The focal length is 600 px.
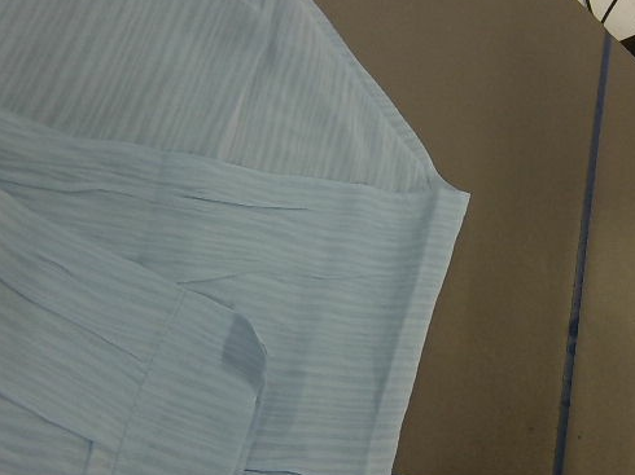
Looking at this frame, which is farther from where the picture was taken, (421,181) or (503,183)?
(503,183)

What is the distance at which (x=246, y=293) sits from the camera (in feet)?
0.933

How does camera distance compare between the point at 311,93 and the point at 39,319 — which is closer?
the point at 39,319

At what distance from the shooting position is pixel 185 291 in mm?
267

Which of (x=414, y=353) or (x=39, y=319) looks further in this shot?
(x=414, y=353)

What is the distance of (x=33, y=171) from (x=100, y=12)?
7.8 cm

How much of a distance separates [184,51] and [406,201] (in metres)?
0.146

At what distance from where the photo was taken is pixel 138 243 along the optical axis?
25.9cm

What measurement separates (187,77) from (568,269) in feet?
1.009

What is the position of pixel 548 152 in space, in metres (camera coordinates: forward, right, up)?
(0.447, 0.172, 0.064)

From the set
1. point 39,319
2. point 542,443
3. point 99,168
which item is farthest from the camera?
point 542,443

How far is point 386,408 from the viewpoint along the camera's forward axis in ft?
1.016

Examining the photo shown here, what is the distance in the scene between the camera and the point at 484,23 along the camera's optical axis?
42.2cm

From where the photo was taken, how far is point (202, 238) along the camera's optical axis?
275 millimetres

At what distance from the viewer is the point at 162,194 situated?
0.267 meters

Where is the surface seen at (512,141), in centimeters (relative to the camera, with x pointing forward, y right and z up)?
(42.2, 13.7, 6.7)

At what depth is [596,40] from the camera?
51.0 centimetres

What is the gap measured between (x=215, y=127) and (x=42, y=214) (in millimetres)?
88

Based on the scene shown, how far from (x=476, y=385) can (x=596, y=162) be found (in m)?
0.230

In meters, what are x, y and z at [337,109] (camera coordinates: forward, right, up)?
(0.331, 0.011, 0.070)

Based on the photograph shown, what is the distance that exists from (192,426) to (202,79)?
158mm

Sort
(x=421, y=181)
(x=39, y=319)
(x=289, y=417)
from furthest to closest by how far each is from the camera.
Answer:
(x=421, y=181) > (x=289, y=417) > (x=39, y=319)

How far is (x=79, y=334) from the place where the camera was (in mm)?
238
